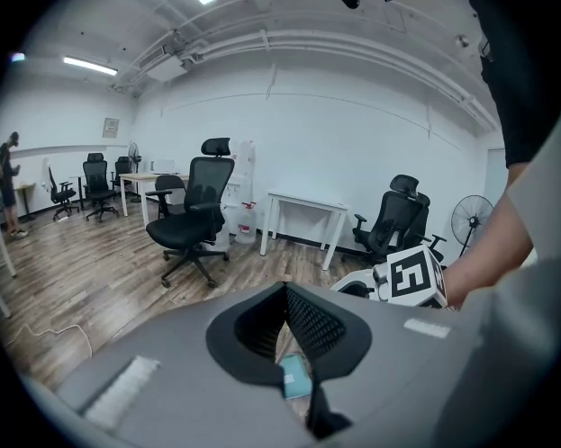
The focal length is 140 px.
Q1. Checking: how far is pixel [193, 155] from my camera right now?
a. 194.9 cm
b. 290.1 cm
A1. a. 194.9 cm

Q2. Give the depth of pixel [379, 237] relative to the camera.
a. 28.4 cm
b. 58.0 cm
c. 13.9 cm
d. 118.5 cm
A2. d. 118.5 cm

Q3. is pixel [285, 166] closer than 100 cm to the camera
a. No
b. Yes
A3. a. No

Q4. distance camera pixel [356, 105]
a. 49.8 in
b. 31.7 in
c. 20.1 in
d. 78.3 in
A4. a. 49.8 in

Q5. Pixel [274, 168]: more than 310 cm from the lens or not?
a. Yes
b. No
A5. b. No

